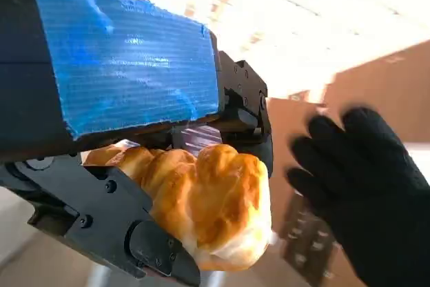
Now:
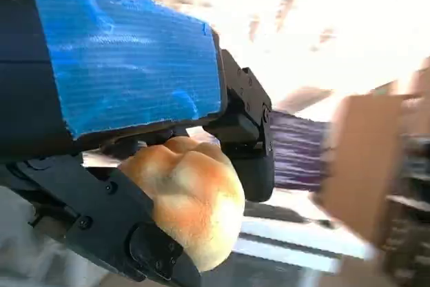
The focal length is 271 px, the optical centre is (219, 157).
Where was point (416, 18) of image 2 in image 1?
[329, 38]
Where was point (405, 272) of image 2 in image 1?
[303, 256]
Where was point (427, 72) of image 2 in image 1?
[332, 85]
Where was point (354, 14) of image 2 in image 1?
[281, 24]
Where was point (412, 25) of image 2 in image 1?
[326, 43]
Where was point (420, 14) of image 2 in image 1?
[332, 35]
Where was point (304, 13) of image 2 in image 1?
[238, 13]
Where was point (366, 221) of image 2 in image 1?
[276, 213]
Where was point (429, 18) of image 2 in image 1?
[338, 41]
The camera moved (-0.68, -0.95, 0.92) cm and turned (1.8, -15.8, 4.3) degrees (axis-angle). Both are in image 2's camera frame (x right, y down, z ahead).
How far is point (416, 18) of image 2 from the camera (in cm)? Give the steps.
Same point in image 1: (329, 38)
Lens distortion: small
With the camera's turn undone = (329, 38) rotated by (-1.8, 15.8, -4.3) degrees = (416, 17)
Disparity in y = 17 - 18 = -1 px, too small to triangulate
Depth ~ 298.1 cm
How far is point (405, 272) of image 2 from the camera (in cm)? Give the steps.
Same point in image 1: (303, 256)
Lens distortion: small
With the camera's turn undone = (303, 256) rotated by (-1.8, 15.8, -4.3) degrees = (406, 270)
Disparity in y = 270 - 272 = -2 px, too small to triangulate
Depth ~ 245.5 cm
